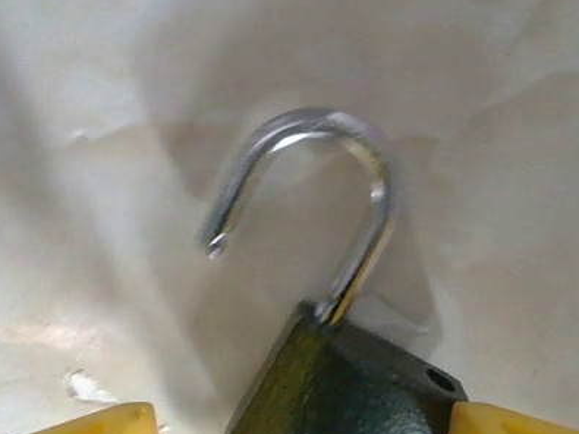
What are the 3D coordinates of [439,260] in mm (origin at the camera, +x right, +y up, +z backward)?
(25, -7, -96)

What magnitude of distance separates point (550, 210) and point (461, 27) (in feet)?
0.109

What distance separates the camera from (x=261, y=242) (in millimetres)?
96

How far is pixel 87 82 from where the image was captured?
0.293 feet

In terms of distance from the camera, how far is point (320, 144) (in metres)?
0.091

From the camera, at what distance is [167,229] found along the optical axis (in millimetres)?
96

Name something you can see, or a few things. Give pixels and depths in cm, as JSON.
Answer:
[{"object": "padlock", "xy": [336, 420], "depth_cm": 9.0}]

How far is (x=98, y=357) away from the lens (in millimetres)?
103

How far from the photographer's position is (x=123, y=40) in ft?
0.287

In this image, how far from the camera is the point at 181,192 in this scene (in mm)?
94

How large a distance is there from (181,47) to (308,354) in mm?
51

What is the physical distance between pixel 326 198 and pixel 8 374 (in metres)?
0.065

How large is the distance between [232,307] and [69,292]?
28 mm

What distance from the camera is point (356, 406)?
0.089 metres

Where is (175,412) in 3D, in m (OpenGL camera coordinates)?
(-0.021, -0.036, -0.105)
